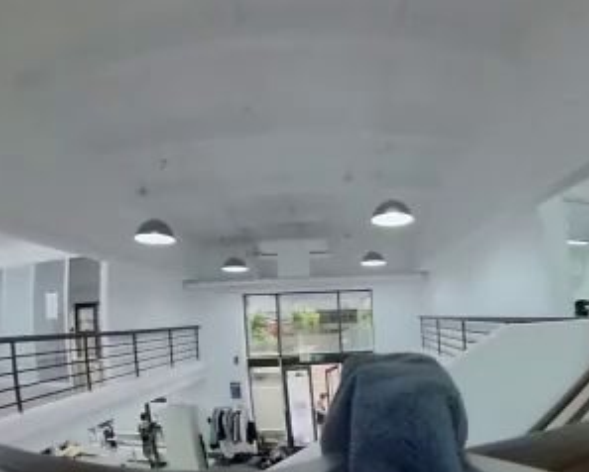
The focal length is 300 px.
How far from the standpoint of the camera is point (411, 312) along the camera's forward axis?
23.500ft

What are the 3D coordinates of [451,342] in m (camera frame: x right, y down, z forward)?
(2.834, 1.938, 4.765)

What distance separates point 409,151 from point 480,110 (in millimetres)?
1178

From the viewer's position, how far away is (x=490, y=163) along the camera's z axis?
9.976 ft

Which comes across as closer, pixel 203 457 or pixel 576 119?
pixel 576 119

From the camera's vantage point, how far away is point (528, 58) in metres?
2.138

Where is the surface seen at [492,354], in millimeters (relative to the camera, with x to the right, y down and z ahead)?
(1099, 653, 1342)

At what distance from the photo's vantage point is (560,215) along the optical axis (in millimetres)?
2285

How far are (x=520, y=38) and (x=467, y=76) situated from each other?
674 mm

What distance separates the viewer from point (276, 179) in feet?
16.636

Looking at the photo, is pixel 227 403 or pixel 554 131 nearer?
pixel 554 131

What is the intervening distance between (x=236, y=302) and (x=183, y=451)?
13.530 ft

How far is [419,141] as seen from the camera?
382.0 cm

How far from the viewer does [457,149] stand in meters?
3.788

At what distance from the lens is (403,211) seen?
330.6 cm

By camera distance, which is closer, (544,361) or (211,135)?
(544,361)

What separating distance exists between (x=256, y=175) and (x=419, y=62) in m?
2.990

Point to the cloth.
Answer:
[399,465]
